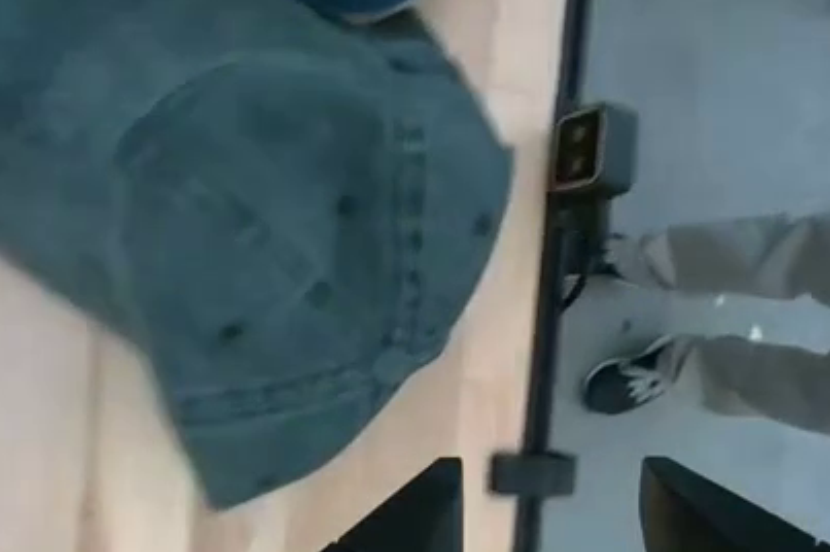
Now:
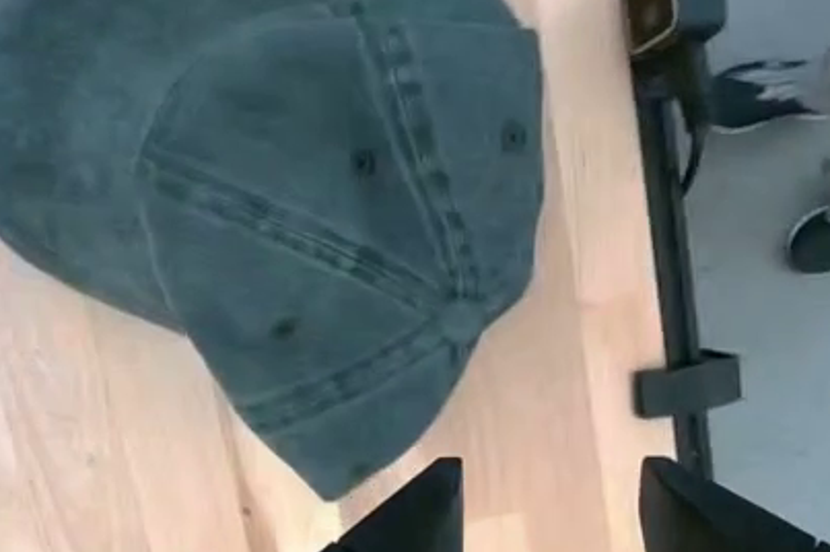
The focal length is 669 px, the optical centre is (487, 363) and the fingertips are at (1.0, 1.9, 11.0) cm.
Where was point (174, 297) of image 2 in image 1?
[131, 275]
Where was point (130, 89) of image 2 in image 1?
[141, 69]
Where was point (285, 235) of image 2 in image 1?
[262, 247]
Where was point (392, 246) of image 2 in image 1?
[348, 284]
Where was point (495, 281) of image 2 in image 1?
[429, 338]
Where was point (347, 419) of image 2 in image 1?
[265, 432]
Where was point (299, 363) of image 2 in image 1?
[238, 368]
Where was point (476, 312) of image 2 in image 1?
[407, 360]
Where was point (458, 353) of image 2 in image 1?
[381, 394]
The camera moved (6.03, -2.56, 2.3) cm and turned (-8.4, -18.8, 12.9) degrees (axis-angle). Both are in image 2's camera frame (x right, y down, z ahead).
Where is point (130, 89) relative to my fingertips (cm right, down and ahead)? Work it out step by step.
Same point in image 1: (141, 69)
Lens distortion: small
Without the rotation = (141, 69) rotated by (8.4, 18.8, -12.9) degrees = (310, 47)
Shift in x = 310 − 130 = 180 px
Pixels from centre = 310 − 487 = -177 px
Depth = (focal length × move right − pixels from centre × move ahead) / shift = (669 × 6.03 − (-177) × 2.3) / 180 = (4034.07 − (-407.1)) / 180 = 4441.17 / 180 = 24.7 cm
Right of the camera = (x − centre x) × depth / focal length = (130 − 487) × 24.7 / 669 = -13.2 cm
Down from the camera = (y − centre y) × depth / focal length = (89 − 363) × 24.7 / 669 = -10.1 cm
Offset = (right, down, depth) − fingertips = (-13.2, -10.1, 24.7) − (1.0, 1.9, 11.0) = (-14.2, -12.0, 13.7) cm
Between the fingers? no
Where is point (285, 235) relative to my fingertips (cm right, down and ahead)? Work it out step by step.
Same point in image 1: (262, 247)
Lens distortion: small
Without the rotation = (262, 247) rotated by (8.4, 18.8, -12.9) degrees = (455, 181)
Shift in x = 455 − 285 = 170 px
Pixels from centre = 455 − 487 = -32 px
Depth = (focal length × move right − pixels from centre × move ahead) / shift = (669 × 6.03 − (-32) × 2.3) / 170 = (4034.07 − (-73.6)) / 170 = 4107.67 / 170 = 24.2 cm
Right of the camera = (x − centre x) × depth / focal length = (285 − 487) × 24.2 / 669 = -7.3 cm
Down from the camera = (y − centre y) × depth / focal length = (235 − 363) × 24.2 / 669 = -4.6 cm
Offset = (right, down, depth) − fingertips = (-7.3, -4.6, 24.2) − (1.0, 1.9, 11.0) = (-8.3, -6.5, 13.2) cm
Between the fingers? no
